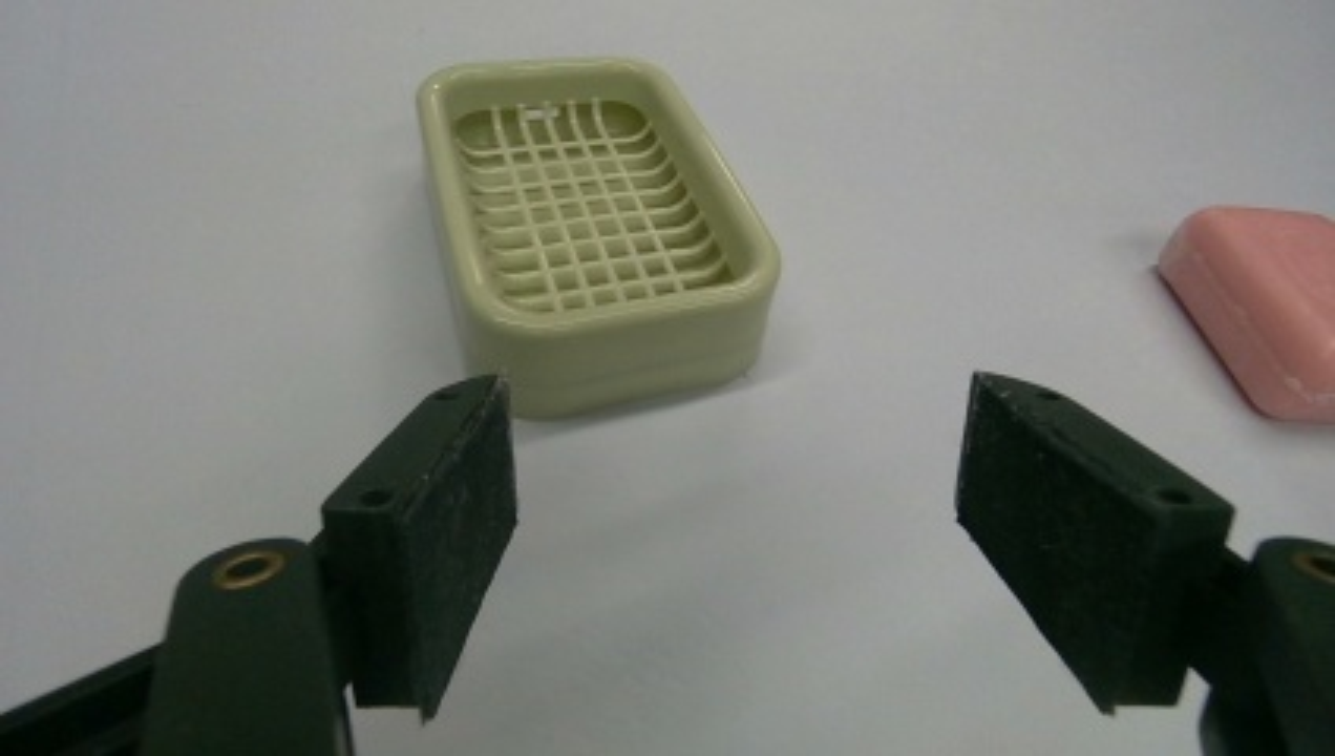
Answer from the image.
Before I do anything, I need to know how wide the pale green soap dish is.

8.3 cm

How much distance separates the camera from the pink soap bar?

22.1 cm

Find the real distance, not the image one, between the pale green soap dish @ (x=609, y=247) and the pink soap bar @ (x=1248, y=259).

20.7 cm

